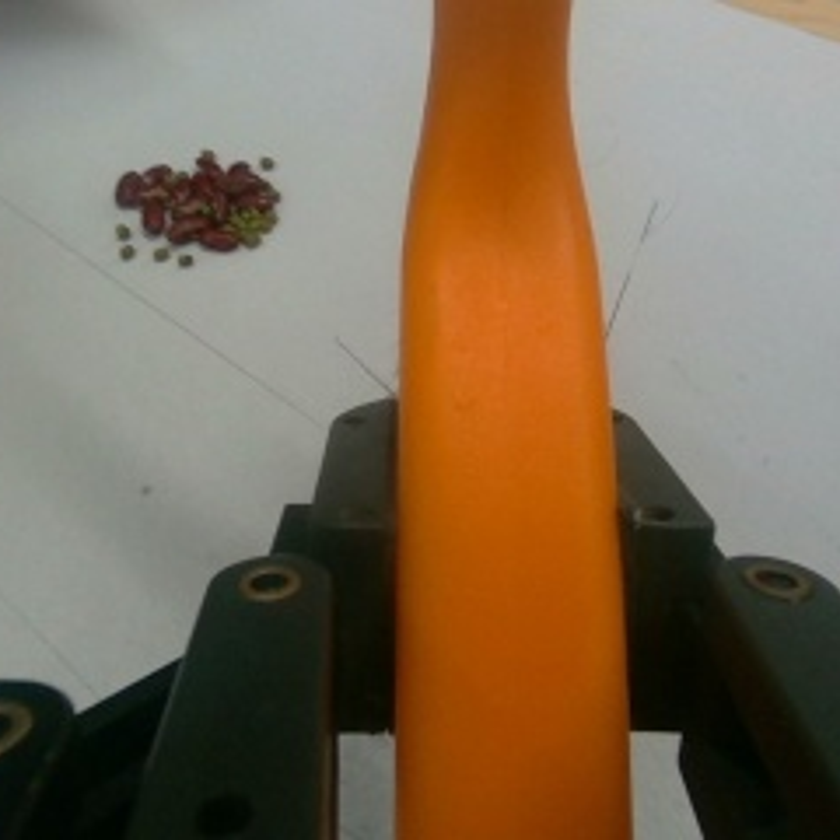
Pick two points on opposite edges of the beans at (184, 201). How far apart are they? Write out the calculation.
True size ≈ 6.1 cm
Opposite edges: (117, 201), (278, 201)
Apparent size = 278 − 117 = 161 px
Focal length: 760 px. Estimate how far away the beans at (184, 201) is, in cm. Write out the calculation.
Distance = focal length × true size ÷ apparent size = 760 × 6.1 ÷ 161 = 28.8 cm
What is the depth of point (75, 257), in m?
0.269
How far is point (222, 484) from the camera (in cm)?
21.6
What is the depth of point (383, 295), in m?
0.256
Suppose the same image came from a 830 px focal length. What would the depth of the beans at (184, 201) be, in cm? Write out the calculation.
Distance = focal length × true size ÷ apparent size = 830 × 6.1 ÷ 161 = 31.4 cm
